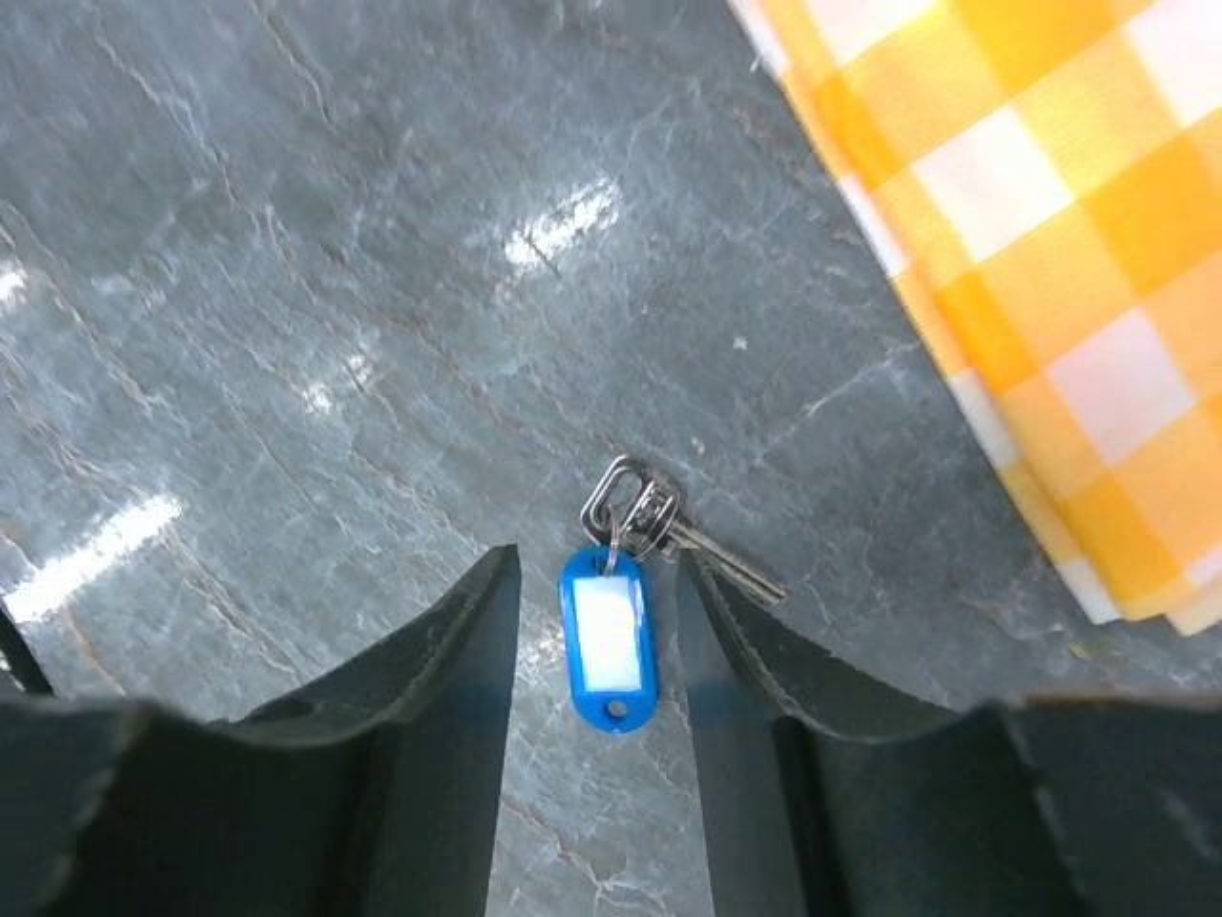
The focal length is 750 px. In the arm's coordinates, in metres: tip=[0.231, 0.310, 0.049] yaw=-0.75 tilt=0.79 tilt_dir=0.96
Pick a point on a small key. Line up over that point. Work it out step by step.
Small key: at (652, 524)
Spot straight below the gripper: (618, 531)
Offset right in the image ≈ 0.009 m
Offset up in the image ≈ 0.003 m
Image right, in the arm's axes = (cos(yaw), sin(yaw)) = (cos(-0.75), sin(-0.75)) = (0.732, -0.682)
Image up, in the arm's axes = (-sin(yaw), cos(yaw)) = (0.682, 0.732)
Move = offset right · image right + offset up · image up = 0.009 · (0.732, -0.682) + 0.003 · (0.682, 0.732) = (0.009, -0.004) m
New position = tip + move = (0.231, 0.310) + (0.009, -0.004) = (0.240, 0.306) m
Length of the move = √(0.009² + (-0.004)²) = 0.010 m
Lined up before moving (within 0.02 m)? 0.010 < 0.02, so yes
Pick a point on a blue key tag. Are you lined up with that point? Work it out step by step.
Blue key tag: at (604, 612)
Spot straight below the gripper: (618, 531)
Offset right in the image ≈ -0.003 m
Offset up in the image ≈ -0.019 m
Image right, in the arm's axes = (cos(yaw), sin(yaw)) = (cos(-0.75), sin(-0.75)) = (0.732, -0.682)
Image up, in the arm's axes = (-sin(yaw), cos(yaw)) = (0.682, 0.732)
Move = offset right · image right + offset up · image up = -0.003 · (0.732, -0.682) + (-0.019) · (0.682, 0.732) = (-0.015, -0.012) m
New position = tip + move = (0.231, 0.310) + (-0.015, -0.012) = (0.216, 0.298) m
Length of the move = √((-0.015)² + (-0.012)²) = 0.019 m
Lined up (within 0.02 m)? 0.019 < 0.02, so yes
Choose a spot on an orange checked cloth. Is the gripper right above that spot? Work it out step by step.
Orange checked cloth: at (1020, 151)
Spot straight below the gripper: (618, 531)
Offset right in the image ≈ 0.086 m
Offset up in the image ≈ 0.085 m
Image right, in the arm's axes = (cos(yaw), sin(yaw)) = (cos(-0.75), sin(-0.75)) = (0.732, -0.682)
Image up, in the arm's axes = (-sin(yaw), cos(yaw)) = (0.682, 0.732)
Move = offset right · image right + offset up · image up = 0.086 · (0.732, -0.682) + 0.085 · (0.682, 0.732) = (0.121, 0.004) m
New position = tip + move = (0.231, 0.310) + (0.121, 0.004) = (0.352, 0.314) m
Length of the move = √(0.121² + 0.004²) = 0.121 m
Lined up (within 0.02 m)? 0.121 ≥ 0.02, so no
